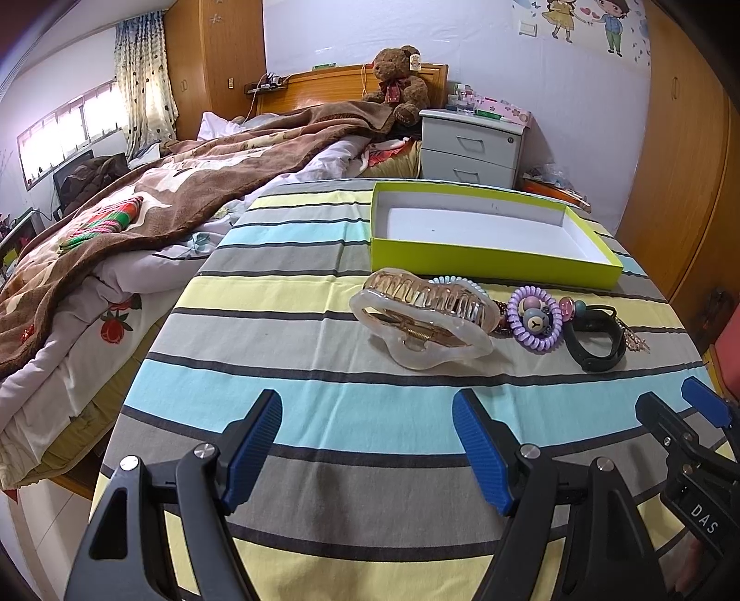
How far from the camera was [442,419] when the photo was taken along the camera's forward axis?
15.1 centimetres

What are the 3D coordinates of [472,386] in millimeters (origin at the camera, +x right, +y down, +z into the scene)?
(66, 43, 165)

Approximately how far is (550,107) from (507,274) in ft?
4.53

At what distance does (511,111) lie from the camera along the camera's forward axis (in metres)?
0.89

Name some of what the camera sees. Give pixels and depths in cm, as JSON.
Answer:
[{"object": "striped cloth-covered table", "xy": [287, 370], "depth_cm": 17.7}]

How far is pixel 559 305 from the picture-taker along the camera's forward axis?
19.2 centimetres

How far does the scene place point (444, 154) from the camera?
947 mm

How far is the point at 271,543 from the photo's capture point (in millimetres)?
101

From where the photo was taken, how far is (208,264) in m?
0.27

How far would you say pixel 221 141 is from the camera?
44.04 inches

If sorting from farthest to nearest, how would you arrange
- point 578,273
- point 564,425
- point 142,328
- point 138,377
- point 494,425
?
1. point 142,328
2. point 578,273
3. point 138,377
4. point 564,425
5. point 494,425

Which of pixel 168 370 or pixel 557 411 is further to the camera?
pixel 168 370

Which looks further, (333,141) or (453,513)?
(333,141)

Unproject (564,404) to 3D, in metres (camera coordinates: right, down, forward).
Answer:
(0.131, 0.057, 0.149)

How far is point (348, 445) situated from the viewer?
141mm

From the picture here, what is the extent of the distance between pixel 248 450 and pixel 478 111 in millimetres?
1377

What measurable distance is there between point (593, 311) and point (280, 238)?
1.036ft

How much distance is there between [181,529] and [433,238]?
1.043 feet
